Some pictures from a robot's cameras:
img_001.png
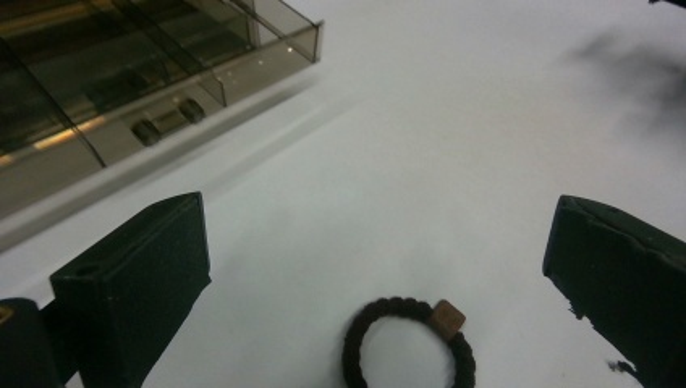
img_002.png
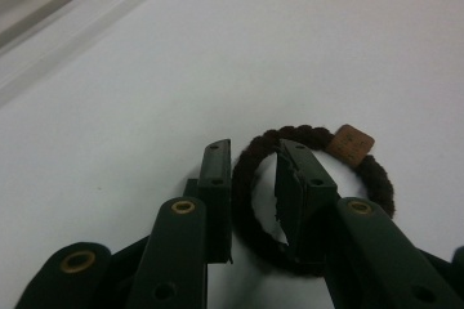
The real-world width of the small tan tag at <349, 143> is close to 1.4 cm.
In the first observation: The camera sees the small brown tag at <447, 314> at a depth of 17.3 cm.
